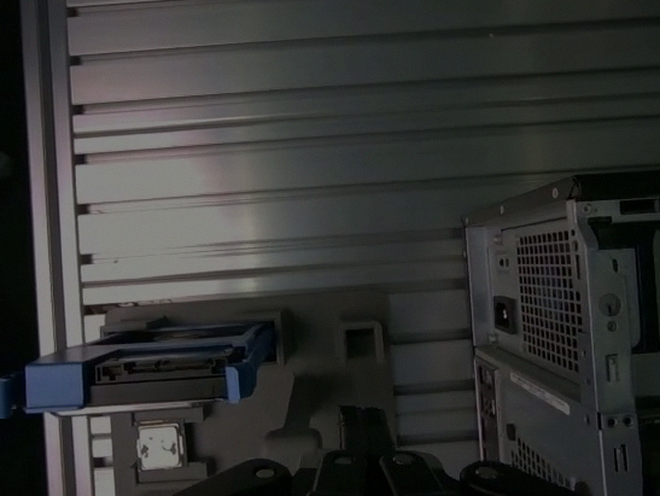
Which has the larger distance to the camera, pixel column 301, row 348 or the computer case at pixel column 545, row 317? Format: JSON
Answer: {"value": "pixel column 301, row 348"}
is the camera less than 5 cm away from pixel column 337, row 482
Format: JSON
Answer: {"value": false}
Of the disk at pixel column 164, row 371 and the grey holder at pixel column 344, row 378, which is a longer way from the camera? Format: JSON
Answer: {"value": "grey holder"}
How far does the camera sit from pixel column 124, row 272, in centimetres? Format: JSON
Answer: {"value_cm": 37.4}
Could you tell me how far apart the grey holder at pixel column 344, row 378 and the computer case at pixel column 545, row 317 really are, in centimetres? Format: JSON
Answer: {"value_cm": 15.8}
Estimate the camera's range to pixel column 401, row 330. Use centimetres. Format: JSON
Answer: {"value_cm": 37.4}
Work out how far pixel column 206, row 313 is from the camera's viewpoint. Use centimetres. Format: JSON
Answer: {"value_cm": 36.8}
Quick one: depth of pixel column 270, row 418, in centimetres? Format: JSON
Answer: {"value_cm": 36.2}
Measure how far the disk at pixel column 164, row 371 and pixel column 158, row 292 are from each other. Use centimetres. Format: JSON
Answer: {"value_cm": 16.8}
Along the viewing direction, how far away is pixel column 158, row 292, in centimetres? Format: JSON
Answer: {"value_cm": 37.3}
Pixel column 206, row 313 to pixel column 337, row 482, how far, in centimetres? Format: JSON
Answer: {"value_cm": 28.4}
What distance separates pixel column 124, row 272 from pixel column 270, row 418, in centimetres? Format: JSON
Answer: {"value_cm": 16.1}
